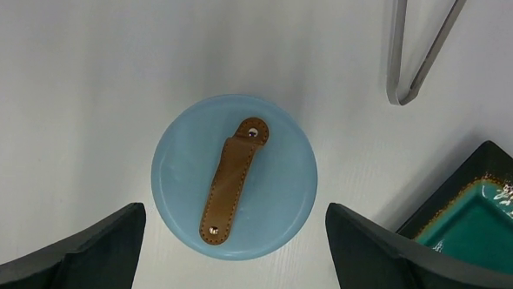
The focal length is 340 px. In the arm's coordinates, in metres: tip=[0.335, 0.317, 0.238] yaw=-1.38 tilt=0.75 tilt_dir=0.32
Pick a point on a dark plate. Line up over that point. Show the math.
Dark plate: pixel (463, 222)
Spot straight below the gripper: (246, 187)
Error right in the picture ≈ 0.211 m
Error up in the picture ≈ -0.065 m
Picture right, in the arm's axes = (cos(yaw), sin(yaw)) = (cos(-1.38), sin(-1.38)) = (0.190, -0.982)
Picture up, in the arm's axes = (-sin(yaw), cos(yaw)) = (0.982, 0.190)
Move = error right × picture right + error up × picture up = 0.211 × (0.190, -0.982) + (-0.065) × (0.982, 0.190) = (-0.024, -0.220) m
Goal = tip + move = (0.335, 0.317) + (-0.024, -0.220) = (0.311, 0.097) m
Distance to move = √((-0.024)² + (-0.220)²) = 0.221 m
Lined up to begin with (within 0.02 m)? 0.221 ≥ 0.02, so no
